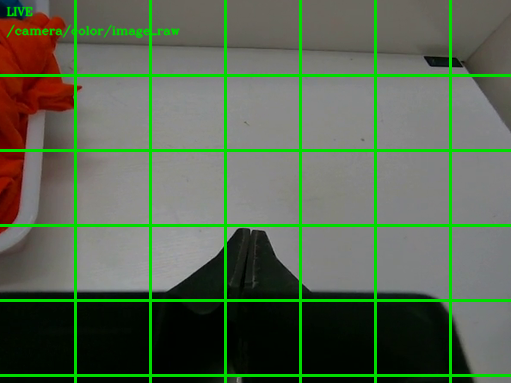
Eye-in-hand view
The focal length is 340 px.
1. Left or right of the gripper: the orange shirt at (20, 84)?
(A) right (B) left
B
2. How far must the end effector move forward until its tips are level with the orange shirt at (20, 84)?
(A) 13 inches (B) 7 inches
B
